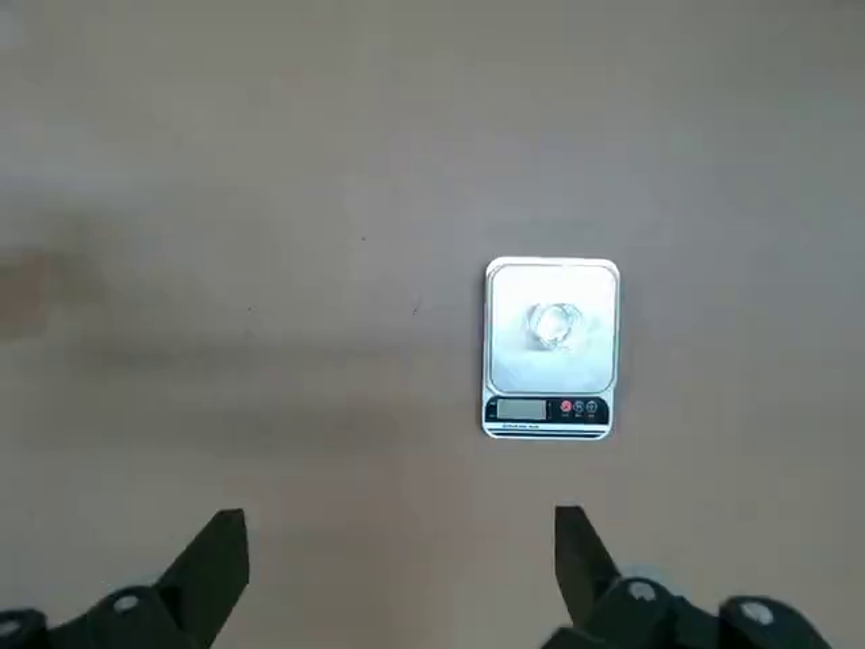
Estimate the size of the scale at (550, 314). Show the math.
True span ≈ 20.1 cm
Edge pixels: (548, 438), (553, 258)
Apparent span = √((553 - 548)² + (438 - 258)²) = 180 px
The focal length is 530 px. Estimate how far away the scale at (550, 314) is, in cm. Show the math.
Depth = focal length · true span / apparent span = 530 · 20.1 / 180 = 59.2 cm
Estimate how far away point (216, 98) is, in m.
0.579
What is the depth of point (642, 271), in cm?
59.2
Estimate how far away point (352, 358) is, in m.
0.602
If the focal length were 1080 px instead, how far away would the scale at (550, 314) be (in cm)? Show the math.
Depth = focal length · true span / apparent span = 1080 · 20.1 / 180 = 120.6 cm
